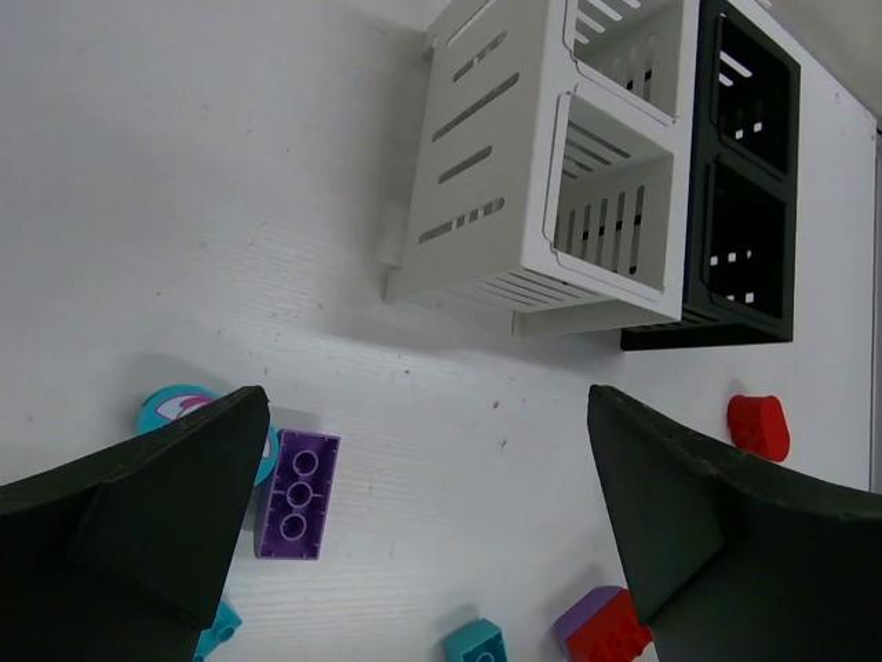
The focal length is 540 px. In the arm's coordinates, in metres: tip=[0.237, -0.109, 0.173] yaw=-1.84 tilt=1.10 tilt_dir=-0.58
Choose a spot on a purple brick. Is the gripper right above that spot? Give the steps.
Purple brick: pixel (299, 491)
Spot straight below the gripper: (275, 402)
Gap right in the image: about 0.011 m
Gap up in the image: about -0.046 m
Image right, in the arm's axes = (cos(yaw), sin(yaw)) = (cos(-1.84), sin(-1.84)) = (-0.266, -0.964)
Image up, in the arm's axes = (-sin(yaw), cos(yaw)) = (0.964, -0.266)
Move = gap right * image right + gap up * image up = 0.011 * (-0.266, -0.964) + (-0.046) * (0.964, -0.266) = (-0.047, 0.002) m
Target = tip + move = (0.237, -0.109) + (-0.047, 0.002) = (0.190, -0.107) m
Length of the move = sqrt((-0.047)^2 + 0.002^2) = 0.047 m
Lined up (within 0.02 m)? 0.047 >= 0.02, so no
